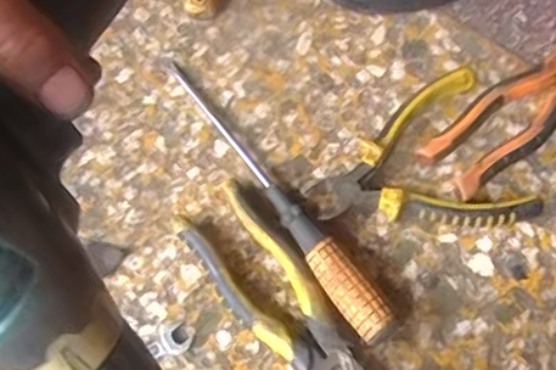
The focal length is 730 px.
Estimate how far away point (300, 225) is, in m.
0.482
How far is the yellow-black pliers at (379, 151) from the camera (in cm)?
50.5
